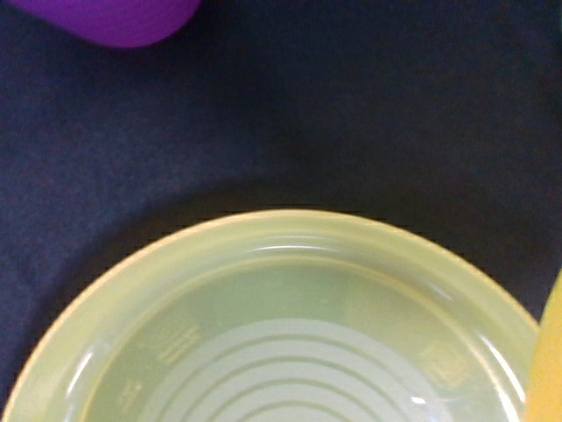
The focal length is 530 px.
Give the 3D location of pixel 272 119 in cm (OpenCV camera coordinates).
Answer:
(-0.3, -3.1, 18.0)

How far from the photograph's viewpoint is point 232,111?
0.180 metres

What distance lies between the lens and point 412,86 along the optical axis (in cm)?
17.9

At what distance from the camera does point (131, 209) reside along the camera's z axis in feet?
0.594

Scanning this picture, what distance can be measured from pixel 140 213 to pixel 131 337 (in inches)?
1.62

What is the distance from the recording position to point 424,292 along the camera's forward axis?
0.172 m

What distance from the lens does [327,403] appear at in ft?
0.576

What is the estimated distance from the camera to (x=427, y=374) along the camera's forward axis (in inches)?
6.88

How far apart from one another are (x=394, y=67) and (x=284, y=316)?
0.091 m

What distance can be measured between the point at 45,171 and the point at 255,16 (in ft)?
0.289

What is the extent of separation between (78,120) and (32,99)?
17 mm

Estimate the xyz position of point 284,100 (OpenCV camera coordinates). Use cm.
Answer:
(0.1, -3.8, 18.0)

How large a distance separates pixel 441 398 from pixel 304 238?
6.8cm

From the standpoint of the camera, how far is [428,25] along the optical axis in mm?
179

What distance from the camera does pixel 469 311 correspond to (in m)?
0.169

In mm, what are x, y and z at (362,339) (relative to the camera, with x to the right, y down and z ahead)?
(26, 42, 176)

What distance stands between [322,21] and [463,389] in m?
0.129

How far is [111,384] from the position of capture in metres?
0.178
